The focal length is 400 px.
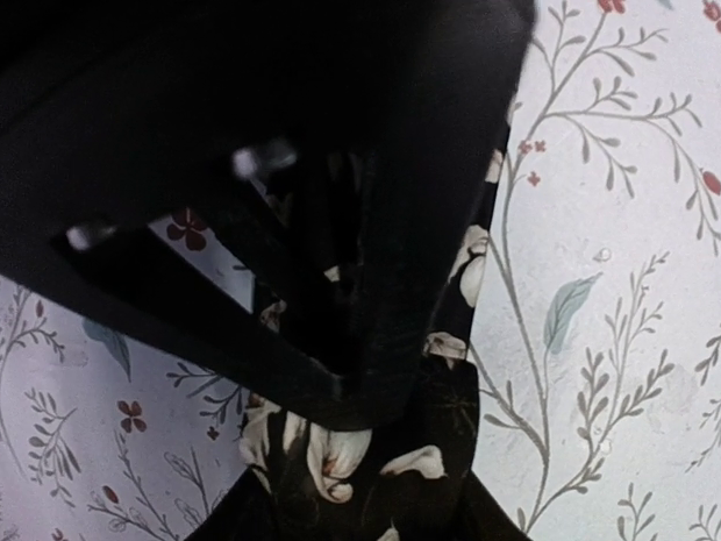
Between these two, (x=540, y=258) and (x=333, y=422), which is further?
(x=540, y=258)

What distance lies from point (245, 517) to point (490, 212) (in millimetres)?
94

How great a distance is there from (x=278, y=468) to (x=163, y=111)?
0.07 meters

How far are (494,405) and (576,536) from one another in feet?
0.20

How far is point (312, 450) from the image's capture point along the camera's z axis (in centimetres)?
7.3

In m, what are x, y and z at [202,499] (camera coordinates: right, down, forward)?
(-0.052, 0.075, 0.109)

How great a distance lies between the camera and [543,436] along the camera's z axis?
101 mm

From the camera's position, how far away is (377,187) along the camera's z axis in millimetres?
36

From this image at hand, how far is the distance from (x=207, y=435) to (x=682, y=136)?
185 millimetres

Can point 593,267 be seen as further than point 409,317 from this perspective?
Yes

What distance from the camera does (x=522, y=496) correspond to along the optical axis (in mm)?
100

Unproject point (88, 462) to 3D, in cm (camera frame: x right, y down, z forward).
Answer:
(-10.2, 7.3, 11.3)

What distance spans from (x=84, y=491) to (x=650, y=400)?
206mm

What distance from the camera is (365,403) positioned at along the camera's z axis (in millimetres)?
70

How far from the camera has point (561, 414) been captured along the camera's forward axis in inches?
3.95

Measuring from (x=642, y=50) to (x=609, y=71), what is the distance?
2.1 centimetres

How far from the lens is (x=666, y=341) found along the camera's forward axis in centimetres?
9.8

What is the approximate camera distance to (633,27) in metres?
0.10

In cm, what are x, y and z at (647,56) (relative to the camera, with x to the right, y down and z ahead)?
(10.2, -7.6, 10.1)

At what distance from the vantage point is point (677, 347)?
0.10 m
